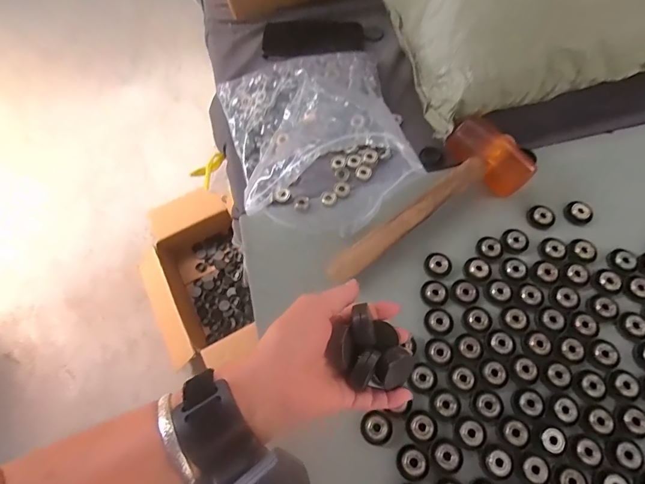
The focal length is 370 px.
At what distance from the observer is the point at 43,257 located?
4.264 ft

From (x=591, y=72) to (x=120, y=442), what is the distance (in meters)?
0.64

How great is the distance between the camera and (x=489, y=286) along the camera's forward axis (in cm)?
44.3

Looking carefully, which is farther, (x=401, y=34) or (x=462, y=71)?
(x=401, y=34)

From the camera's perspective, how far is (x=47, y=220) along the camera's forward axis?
1.30 metres

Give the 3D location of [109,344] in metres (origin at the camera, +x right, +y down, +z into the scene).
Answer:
(-0.661, 0.318, 1.161)

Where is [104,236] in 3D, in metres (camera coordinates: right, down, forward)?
(-0.787, -0.021, 1.348)

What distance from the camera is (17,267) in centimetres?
128.5

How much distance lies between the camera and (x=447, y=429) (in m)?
0.39

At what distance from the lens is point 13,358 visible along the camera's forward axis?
1.15 meters

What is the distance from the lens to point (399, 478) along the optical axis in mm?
369

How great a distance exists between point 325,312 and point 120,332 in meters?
1.12

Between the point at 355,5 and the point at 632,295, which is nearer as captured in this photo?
the point at 632,295

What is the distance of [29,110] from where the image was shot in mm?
1392

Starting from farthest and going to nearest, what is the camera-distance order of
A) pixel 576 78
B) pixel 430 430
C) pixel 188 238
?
1. pixel 188 238
2. pixel 576 78
3. pixel 430 430

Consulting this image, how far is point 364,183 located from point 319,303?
0.27 m

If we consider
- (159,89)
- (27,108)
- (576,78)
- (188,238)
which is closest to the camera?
(576,78)

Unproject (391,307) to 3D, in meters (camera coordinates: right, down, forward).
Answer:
(0.060, 0.057, 0.322)

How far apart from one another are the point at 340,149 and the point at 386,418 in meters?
0.35

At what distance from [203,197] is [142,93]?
31.23 inches

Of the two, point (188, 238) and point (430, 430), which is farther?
point (188, 238)

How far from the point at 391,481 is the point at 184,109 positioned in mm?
1659

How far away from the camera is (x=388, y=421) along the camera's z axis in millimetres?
388
